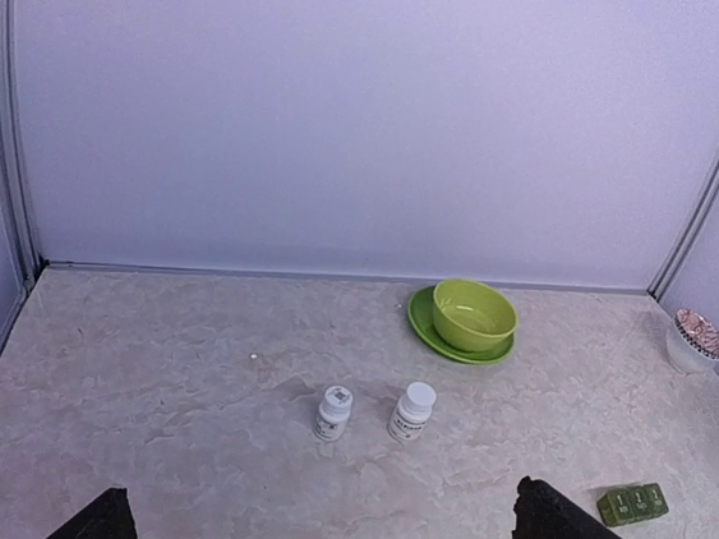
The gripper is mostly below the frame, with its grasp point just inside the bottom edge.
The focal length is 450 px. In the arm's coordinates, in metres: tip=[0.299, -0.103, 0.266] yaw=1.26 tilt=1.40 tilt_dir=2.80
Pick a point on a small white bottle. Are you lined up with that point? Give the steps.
Small white bottle: at (413, 411)
Going straight down, the gripper lands: below the picture
Error right in the picture: about 0.124 m
Error up in the picture: about 0.210 m
Picture right, in the arm's axes = (cos(yaw), sin(yaw)) = (cos(1.26), sin(1.26)) = (0.306, 0.952)
Picture up, in the arm's axes = (-sin(yaw), cos(yaw)) = (-0.952, 0.306)
Move = error right * picture right + error up * picture up = 0.124 * (0.306, 0.952) + 0.210 * (-0.952, 0.306) = (-0.162, 0.182) m
New position = tip + move = (0.299, -0.103) + (-0.162, 0.182) = (0.137, 0.079) m
Length of the move = sqrt((-0.162)^2 + 0.182^2) = 0.244 m
Lined up (within 0.02 m)? 0.244 >= 0.02, so no
